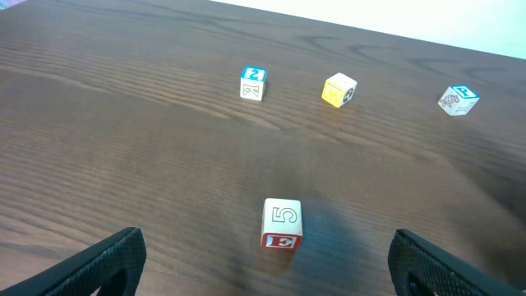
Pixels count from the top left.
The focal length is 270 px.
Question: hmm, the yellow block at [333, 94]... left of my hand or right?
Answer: Right.

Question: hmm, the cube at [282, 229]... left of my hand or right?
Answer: Right.

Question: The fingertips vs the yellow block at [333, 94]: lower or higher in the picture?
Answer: Lower.

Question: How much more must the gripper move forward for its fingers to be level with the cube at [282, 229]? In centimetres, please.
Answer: 8.3 centimetres.

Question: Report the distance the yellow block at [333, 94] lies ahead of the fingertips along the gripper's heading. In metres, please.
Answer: 0.275 metres.

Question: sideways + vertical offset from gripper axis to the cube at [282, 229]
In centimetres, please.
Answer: Right by 1.4 centimetres / down by 7.1 centimetres.

